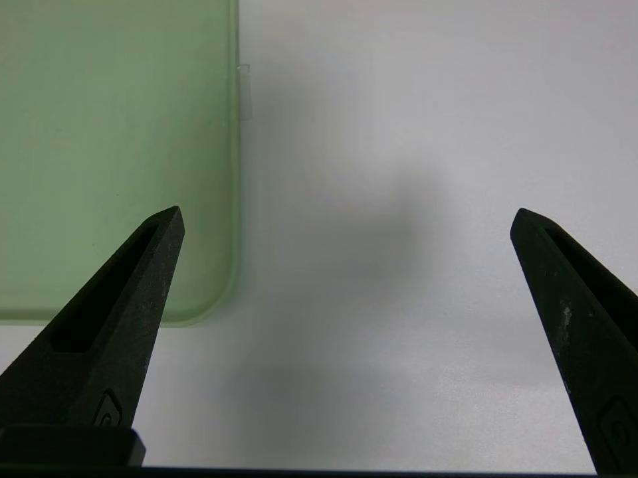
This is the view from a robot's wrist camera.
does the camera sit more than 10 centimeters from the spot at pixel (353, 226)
yes

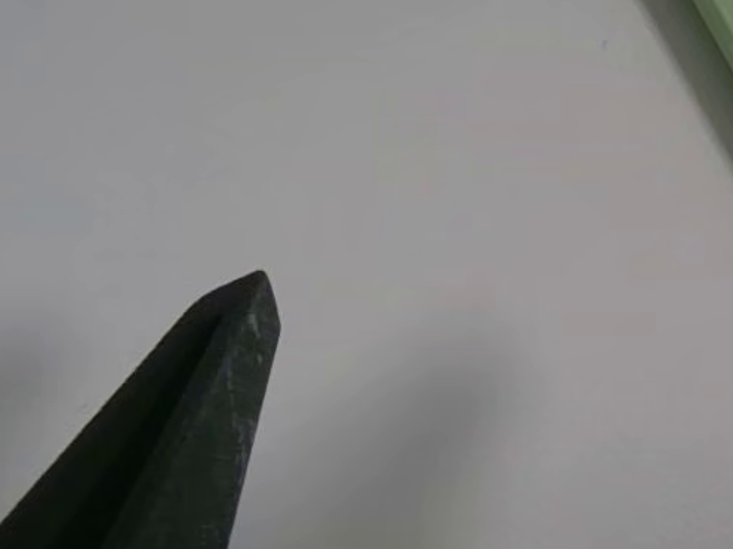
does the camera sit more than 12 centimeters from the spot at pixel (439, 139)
yes

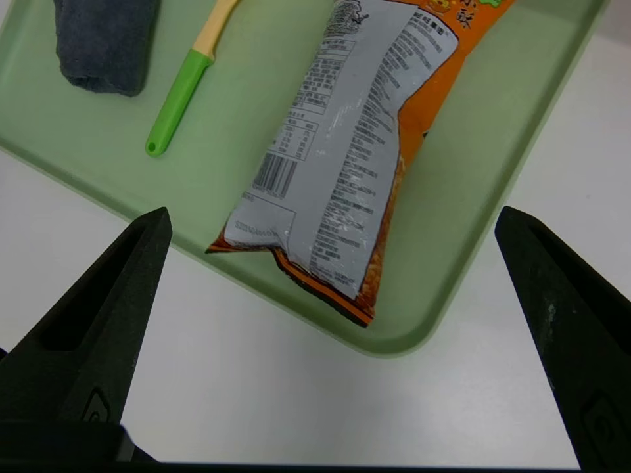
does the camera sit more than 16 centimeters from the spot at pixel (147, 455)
yes

